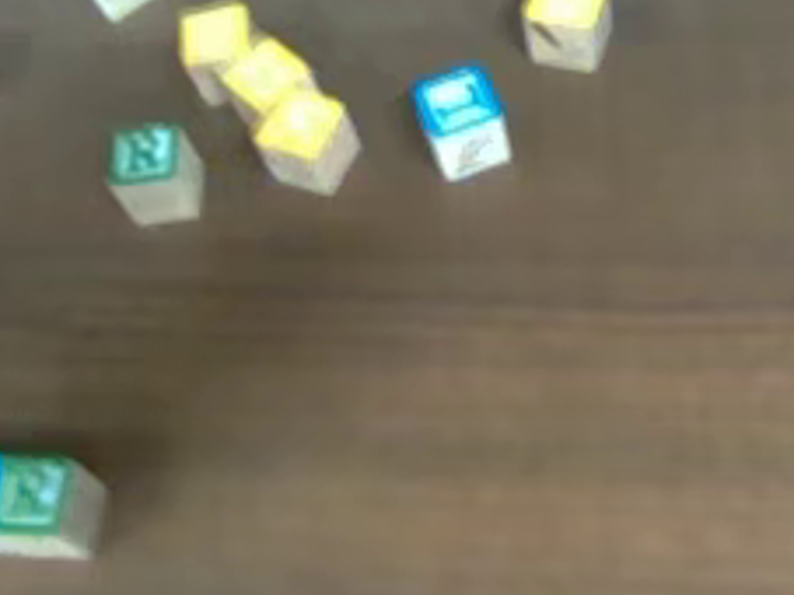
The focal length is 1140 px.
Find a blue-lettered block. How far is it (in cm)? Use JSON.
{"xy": [459, 103], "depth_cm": 47.9}
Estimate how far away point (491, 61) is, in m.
0.528
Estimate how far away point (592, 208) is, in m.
0.477
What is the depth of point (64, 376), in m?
0.481
